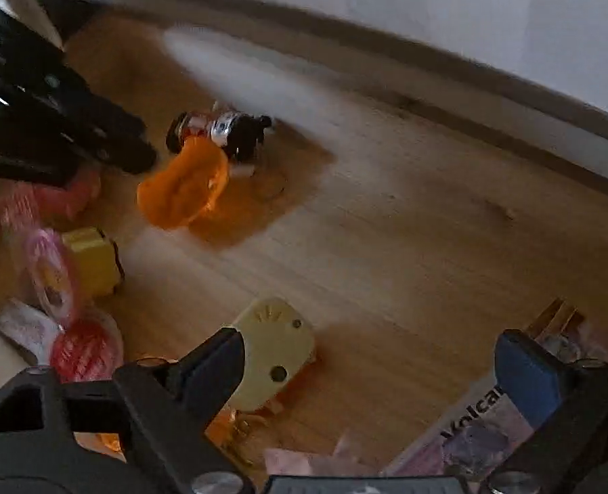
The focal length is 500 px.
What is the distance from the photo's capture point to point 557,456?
0.060 m

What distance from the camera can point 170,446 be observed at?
0.229ft

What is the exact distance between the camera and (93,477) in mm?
59

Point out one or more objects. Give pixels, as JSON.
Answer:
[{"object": "purple packet", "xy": [470, 430]}, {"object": "yellow block", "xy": [94, 264]}, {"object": "pale yellow toy", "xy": [273, 356]}]

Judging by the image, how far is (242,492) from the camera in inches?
2.34

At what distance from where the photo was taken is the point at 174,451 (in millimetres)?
68

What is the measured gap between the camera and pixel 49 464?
59 millimetres
